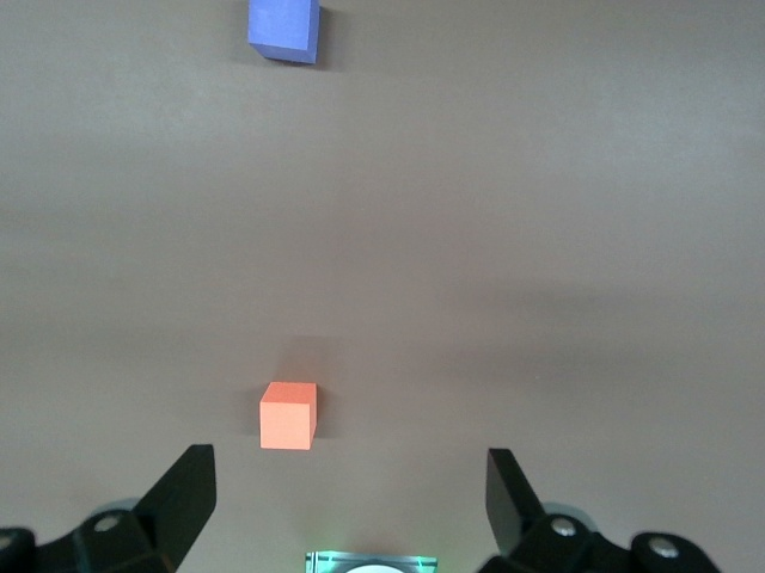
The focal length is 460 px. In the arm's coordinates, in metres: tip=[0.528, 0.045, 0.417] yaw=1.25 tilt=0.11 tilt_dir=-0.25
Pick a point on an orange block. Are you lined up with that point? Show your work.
Orange block: pixel (288, 402)
Going straight down, the gripper lands at: (370, 261)
Error right in the picture: about -0.103 m
Error up in the picture: about -0.167 m
Picture right, in the arm's axes = (cos(yaw), sin(yaw)) = (cos(1.25), sin(1.25)) = (0.315, 0.949)
Picture up, in the arm's axes = (-sin(yaw), cos(yaw)) = (-0.949, 0.315)
Move = error right * picture right + error up * picture up = -0.103 * (0.315, 0.949) + (-0.167) * (-0.949, 0.315) = (0.126, -0.150) m
Goal = tip + move = (0.528, 0.045) + (0.126, -0.150) = (0.654, -0.105) m
Length of the move = sqrt(0.126^2 + (-0.150)^2) = 0.196 m
Lined up (within 0.02 m)? 0.196 >= 0.02, so no
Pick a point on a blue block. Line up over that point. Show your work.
Blue block: pixel (282, 32)
Going straight down, the gripper lands at: (370, 261)
Error right in the picture: about -0.083 m
Error up in the picture: about 0.244 m
Picture right, in the arm's axes = (cos(yaw), sin(yaw)) = (cos(1.25), sin(1.25)) = (0.315, 0.949)
Picture up, in the arm's axes = (-sin(yaw), cos(yaw)) = (-0.949, 0.315)
Move = error right * picture right + error up * picture up = -0.083 * (0.315, 0.949) + 0.244 * (-0.949, 0.315) = (-0.258, -0.002) m
Goal = tip + move = (0.528, 0.045) + (-0.258, -0.002) = (0.270, 0.043) m
Length of the move = sqrt((-0.258)^2 + (-0.002)^2) = 0.258 m
Lined up before the move (within 0.02 m)? 0.258 >= 0.02, so no
